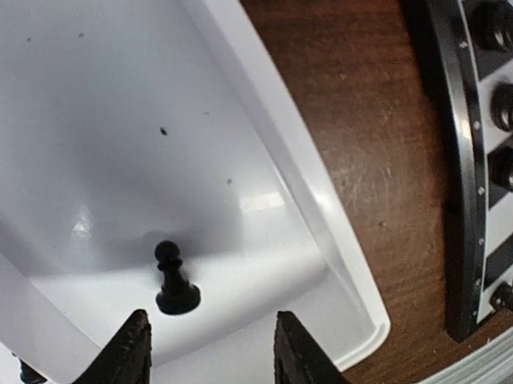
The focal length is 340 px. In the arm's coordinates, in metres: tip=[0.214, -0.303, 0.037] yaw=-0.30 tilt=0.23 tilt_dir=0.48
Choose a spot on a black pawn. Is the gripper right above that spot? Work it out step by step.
Black pawn: pixel (178, 297)
Going straight down, the gripper lands at: (201, 277)
Gap right in the image ≈ -0.008 m
Gap up in the image ≈ 0.000 m
Image right, in the arm's axes = (cos(yaw), sin(yaw)) = (cos(-0.30), sin(-0.30)) = (0.955, -0.296)
Image up, in the arm's axes = (-sin(yaw), cos(yaw)) = (0.296, 0.955)
Move = gap right × image right + gap up × image up = -0.008 × (0.955, -0.296) + 0.000 × (0.296, 0.955) = (-0.008, 0.002) m
Goal = tip + move = (0.214, -0.303) + (-0.008, 0.002) = (0.206, -0.301) m
Length of the move = √((-0.008)² + 0.002²) = 0.008 m
Lined up (within 0.02 m)? 0.008 < 0.02, so yes
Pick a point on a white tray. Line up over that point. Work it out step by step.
White tray: pixel (84, 104)
Going straight down, the gripper lands at: (201, 277)
Gap right in the image ≈ -0.033 m
Gap up in the image ≈ 0.064 m
Image right, in the arm's axes = (cos(yaw), sin(yaw)) = (cos(-0.30), sin(-0.30)) = (0.955, -0.296)
Image up, in the arm's axes = (-sin(yaw), cos(yaw)) = (0.296, 0.955)
Move = gap right × image right + gap up × image up = -0.033 × (0.955, -0.296) + 0.064 × (0.296, 0.955) = (-0.013, 0.071) m
Goal = tip + move = (0.214, -0.303) + (-0.013, 0.071) = (0.201, -0.232) m
Length of the move = √((-0.013)² + 0.071²) = 0.072 m
Lined up already (within 0.02 m)? 0.072 ≥ 0.02, so no
